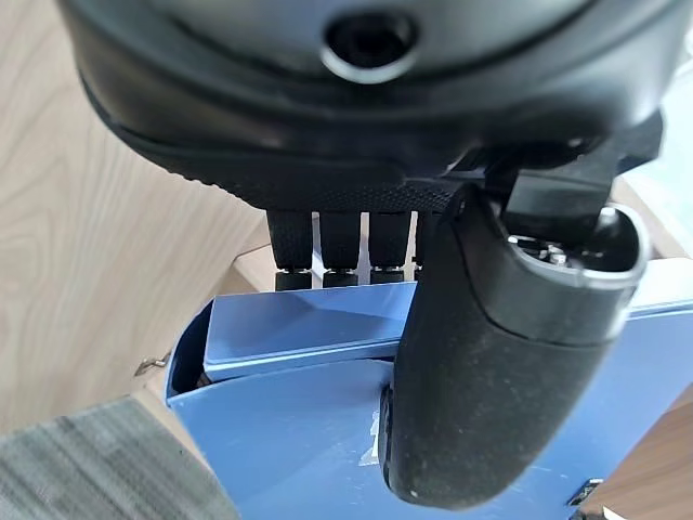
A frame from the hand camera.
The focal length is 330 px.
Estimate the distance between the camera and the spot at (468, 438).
about 2.9 inches
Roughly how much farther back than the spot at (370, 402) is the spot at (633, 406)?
about 1.9 inches
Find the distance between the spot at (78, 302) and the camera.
about 14.2 inches
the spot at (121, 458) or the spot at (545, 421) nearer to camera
the spot at (545, 421)
